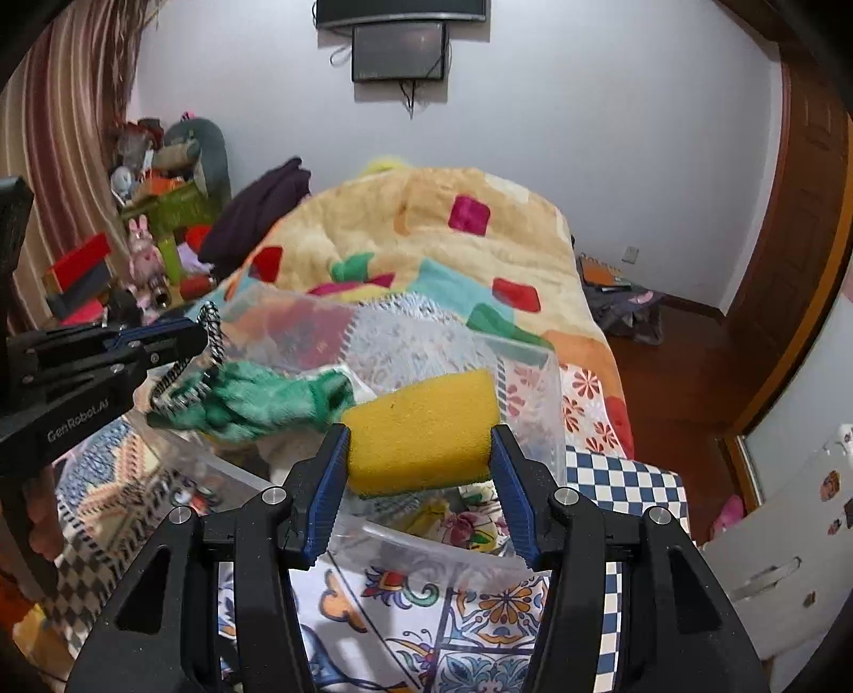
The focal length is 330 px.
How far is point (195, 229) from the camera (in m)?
0.976
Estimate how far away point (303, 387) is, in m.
0.143
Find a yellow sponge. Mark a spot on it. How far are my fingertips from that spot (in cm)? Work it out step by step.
Where the fingertips would meet: at (420, 445), depth ≈ 12.9 cm
Yellow sponge: at (419, 436), depth ≈ 11.7 cm
Forward = object depth - fingertip depth = 11.7 - 12.9 = -1.2 cm
Right of the fingertips ≈ -0.1 cm
Down from the fingertips ≈ -0.7 cm
Distance = √(forward² + right² + down²) = √((-1.2)² + (-0.1)² + (-0.7)²) = 1.4 cm
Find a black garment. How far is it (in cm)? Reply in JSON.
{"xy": [250, 215], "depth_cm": 73.4}
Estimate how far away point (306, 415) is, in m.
0.133
